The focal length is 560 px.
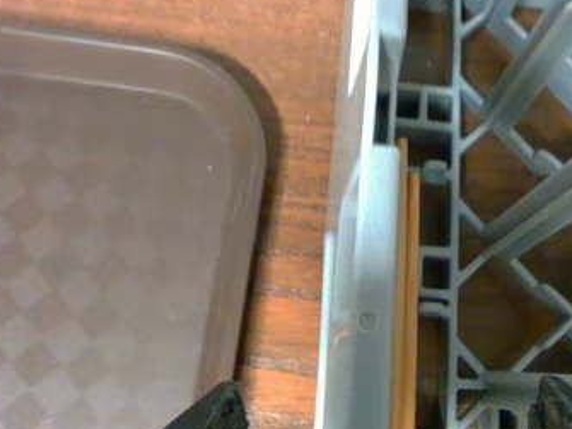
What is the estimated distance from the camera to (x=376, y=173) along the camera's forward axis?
122 millimetres

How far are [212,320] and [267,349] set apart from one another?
0.023 meters

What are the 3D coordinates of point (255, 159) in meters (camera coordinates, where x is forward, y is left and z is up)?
(0.223, 0.011, 0.021)

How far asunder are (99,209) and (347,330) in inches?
5.62

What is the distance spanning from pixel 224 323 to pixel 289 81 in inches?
4.16

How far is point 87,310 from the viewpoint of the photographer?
0.217m

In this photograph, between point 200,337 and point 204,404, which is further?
point 200,337

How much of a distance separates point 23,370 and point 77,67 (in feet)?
0.388

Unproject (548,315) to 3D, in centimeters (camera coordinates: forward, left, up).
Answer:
(20.4, -10.3, -4.0)

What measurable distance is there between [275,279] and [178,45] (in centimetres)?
11.0

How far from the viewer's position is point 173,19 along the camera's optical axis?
0.253m

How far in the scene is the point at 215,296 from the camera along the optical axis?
0.706ft

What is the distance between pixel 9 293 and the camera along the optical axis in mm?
220

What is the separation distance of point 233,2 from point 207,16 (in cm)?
1.3

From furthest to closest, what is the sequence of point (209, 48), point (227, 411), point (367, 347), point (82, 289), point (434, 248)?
point (209, 48) → point (82, 289) → point (434, 248) → point (367, 347) → point (227, 411)

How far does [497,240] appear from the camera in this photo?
0.619 feet

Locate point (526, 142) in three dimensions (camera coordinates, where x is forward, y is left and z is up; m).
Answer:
(0.227, -0.104, 0.031)

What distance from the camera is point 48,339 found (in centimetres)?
21.5

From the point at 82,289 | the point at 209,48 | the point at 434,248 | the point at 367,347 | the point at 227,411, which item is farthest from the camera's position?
the point at 209,48

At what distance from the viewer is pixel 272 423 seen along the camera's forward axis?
0.204 metres

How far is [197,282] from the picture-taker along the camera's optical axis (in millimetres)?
218

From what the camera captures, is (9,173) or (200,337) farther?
(9,173)

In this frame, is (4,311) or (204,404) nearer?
(204,404)
